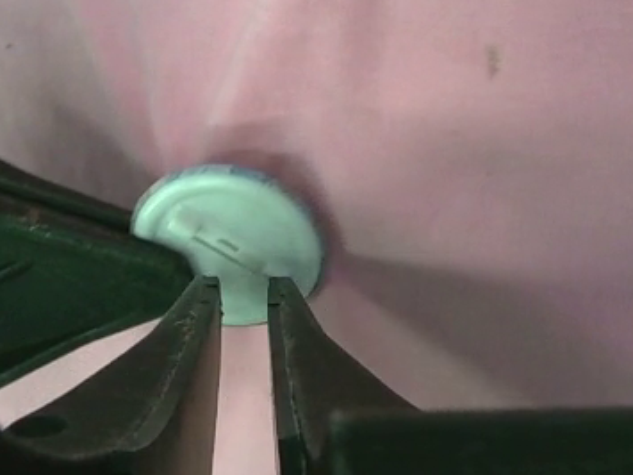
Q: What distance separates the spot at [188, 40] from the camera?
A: The camera is 0.157m from the spot at [188, 40].
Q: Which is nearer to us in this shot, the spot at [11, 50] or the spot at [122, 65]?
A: The spot at [122, 65].
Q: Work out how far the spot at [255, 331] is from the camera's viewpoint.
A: 0.180m from the camera.
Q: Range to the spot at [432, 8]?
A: The camera is 0.119m from the spot at [432, 8].
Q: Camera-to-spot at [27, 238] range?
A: Maybe 0.142m.
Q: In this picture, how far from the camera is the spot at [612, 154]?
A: Around 0.110m.
